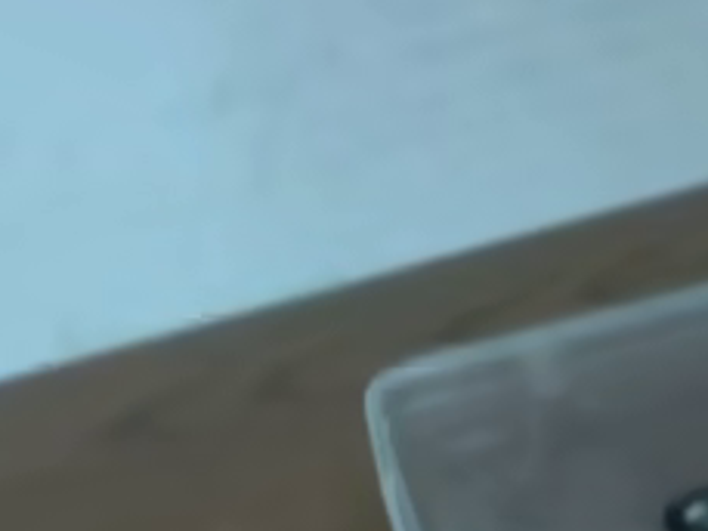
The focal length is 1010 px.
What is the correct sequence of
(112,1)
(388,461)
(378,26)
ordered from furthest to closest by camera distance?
(378,26) → (112,1) → (388,461)

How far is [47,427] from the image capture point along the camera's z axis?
0.583 metres

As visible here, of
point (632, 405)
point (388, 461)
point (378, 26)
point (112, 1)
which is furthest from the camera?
point (378, 26)

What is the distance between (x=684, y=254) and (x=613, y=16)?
15.4 centimetres

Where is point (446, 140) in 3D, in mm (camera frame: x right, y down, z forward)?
(58, -78, 640)

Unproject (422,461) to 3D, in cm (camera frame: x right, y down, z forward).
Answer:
(2.7, 7.7, 39.0)

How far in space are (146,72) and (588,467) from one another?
336 millimetres

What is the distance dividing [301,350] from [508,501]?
224 mm

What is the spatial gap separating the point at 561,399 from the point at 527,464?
0.032m

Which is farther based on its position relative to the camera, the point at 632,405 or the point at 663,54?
the point at 663,54

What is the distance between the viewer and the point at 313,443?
0.521 meters

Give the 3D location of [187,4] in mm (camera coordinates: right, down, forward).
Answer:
(-93, -145, 572)

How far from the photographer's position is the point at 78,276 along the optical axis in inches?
24.58

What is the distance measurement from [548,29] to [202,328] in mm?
288

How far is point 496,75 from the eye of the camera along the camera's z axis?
0.630 meters

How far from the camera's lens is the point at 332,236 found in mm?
650

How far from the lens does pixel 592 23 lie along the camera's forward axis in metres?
0.629

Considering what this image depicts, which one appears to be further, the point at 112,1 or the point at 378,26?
the point at 378,26

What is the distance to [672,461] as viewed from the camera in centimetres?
42.2

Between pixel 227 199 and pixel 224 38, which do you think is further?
pixel 227 199

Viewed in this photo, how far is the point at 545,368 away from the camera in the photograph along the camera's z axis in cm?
38.5

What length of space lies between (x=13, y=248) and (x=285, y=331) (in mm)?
173

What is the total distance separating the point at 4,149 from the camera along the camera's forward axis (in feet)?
1.912
